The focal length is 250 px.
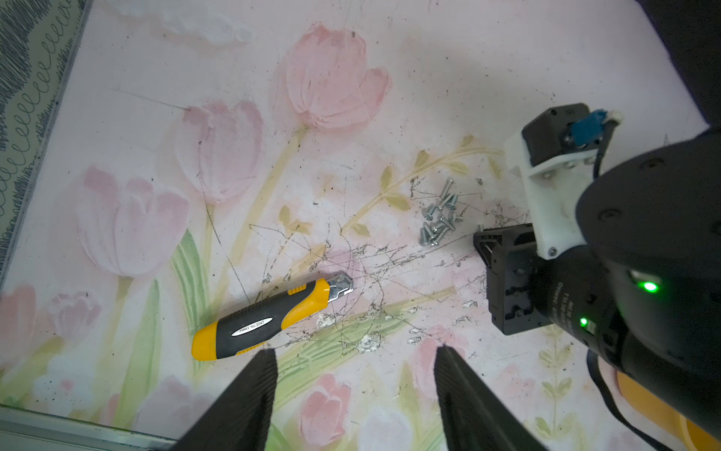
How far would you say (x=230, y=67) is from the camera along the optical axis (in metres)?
0.264

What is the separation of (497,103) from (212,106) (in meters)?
0.314

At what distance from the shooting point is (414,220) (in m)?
0.280

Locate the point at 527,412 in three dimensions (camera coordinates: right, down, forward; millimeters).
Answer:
(194, 204, 287)

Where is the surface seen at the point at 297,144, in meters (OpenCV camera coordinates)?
(-0.062, -0.075, 0.268)

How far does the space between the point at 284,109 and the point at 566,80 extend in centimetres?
33.4

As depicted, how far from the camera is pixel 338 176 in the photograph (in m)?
0.272

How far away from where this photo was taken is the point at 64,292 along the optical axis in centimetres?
24.1

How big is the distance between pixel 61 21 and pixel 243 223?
0.252 m

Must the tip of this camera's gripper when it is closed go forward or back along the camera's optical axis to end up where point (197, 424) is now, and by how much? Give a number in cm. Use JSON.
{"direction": "back", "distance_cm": 3.3}

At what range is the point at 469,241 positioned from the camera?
28.6cm

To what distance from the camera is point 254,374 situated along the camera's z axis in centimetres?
7.9

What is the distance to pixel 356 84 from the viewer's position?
10.92 inches

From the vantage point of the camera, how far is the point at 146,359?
0.247m

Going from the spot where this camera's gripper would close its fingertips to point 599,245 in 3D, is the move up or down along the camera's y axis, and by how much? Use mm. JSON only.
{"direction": "up", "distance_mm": 41}

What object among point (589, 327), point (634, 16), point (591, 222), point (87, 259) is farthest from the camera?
point (634, 16)

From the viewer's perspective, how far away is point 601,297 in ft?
0.466

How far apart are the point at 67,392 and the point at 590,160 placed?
1.551 ft

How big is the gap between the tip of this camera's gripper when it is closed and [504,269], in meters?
0.136

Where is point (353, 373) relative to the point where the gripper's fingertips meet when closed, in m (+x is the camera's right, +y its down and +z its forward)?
(-0.002, 0.100, 0.172)

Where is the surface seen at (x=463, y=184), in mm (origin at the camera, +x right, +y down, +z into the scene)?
(122, -38, 287)

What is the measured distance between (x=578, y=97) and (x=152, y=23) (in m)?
0.481

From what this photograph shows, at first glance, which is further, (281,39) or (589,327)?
(281,39)

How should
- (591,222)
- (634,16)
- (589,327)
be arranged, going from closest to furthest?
(591,222) < (589,327) < (634,16)

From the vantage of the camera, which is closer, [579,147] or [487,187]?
[579,147]

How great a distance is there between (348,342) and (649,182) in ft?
0.817

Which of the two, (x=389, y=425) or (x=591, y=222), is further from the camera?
(x=389, y=425)
